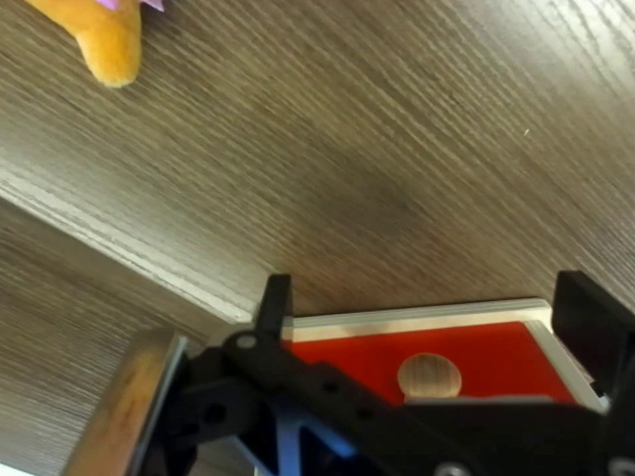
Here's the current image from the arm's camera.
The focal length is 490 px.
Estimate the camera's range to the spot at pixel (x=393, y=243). 22.1 cm
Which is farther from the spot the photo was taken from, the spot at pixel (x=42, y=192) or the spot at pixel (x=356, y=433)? The spot at pixel (x=42, y=192)
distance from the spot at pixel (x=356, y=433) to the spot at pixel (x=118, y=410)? 4.5 cm
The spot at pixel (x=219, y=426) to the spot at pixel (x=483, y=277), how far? 15.5 cm
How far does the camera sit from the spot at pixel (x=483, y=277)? 23.0 cm
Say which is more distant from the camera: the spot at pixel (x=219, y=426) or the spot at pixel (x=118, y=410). The spot at pixel (x=219, y=426)
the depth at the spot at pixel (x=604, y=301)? 13.1 cm
